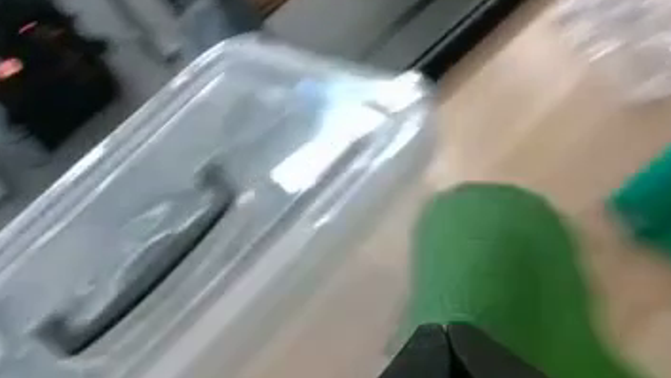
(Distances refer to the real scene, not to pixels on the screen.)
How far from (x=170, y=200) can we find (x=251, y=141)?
0.154ft

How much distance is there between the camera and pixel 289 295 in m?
0.233

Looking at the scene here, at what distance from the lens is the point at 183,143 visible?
0.327 metres

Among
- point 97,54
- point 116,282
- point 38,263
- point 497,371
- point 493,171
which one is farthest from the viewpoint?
point 97,54

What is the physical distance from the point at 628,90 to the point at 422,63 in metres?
0.175

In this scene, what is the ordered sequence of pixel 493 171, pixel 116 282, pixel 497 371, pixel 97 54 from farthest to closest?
pixel 97 54 → pixel 493 171 → pixel 116 282 → pixel 497 371

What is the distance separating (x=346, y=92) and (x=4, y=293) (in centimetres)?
19.2

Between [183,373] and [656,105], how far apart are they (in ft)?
1.154

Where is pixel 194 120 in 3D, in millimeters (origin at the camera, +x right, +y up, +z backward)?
(-74, 36, -339)

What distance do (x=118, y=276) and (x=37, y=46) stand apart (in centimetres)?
314.1

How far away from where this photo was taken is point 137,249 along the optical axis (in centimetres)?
27.7

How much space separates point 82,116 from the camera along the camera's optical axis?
3.231 metres

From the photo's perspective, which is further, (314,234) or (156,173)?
(156,173)

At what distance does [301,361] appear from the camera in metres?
0.397

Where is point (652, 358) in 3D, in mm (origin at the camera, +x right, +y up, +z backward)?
(160, -85, -293)

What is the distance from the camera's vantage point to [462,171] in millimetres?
451

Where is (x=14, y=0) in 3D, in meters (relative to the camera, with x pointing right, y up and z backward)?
(-1.456, 0.849, -2.990)

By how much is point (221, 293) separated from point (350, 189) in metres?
0.064

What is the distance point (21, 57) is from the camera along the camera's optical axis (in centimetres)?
303.3

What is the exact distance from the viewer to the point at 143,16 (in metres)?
3.396

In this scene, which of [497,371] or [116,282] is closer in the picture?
[497,371]

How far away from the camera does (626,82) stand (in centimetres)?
43.3

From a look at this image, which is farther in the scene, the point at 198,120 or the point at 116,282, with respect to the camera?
the point at 198,120
